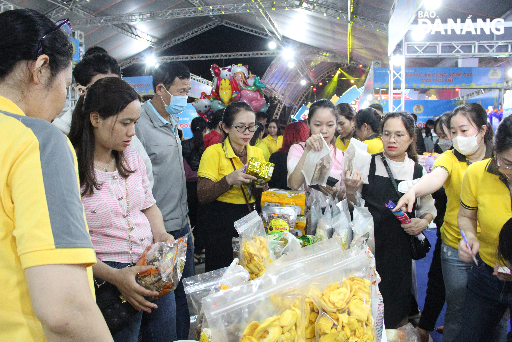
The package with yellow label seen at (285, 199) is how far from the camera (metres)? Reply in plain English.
Somewhere near 1.73 m.
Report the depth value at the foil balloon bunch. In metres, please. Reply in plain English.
Estimated at 4.07 m.
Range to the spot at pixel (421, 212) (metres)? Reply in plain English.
2.06 m from the camera.
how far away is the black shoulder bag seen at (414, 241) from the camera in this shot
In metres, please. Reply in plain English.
Depth: 2.03 m.
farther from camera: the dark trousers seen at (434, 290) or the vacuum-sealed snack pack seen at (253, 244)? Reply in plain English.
The dark trousers are farther.
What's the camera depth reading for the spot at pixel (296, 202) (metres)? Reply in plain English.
Estimated at 1.72 m.
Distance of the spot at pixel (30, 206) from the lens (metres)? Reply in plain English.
Maybe 0.84 m.
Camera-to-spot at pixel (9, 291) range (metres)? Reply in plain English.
I'd say 0.87 m.
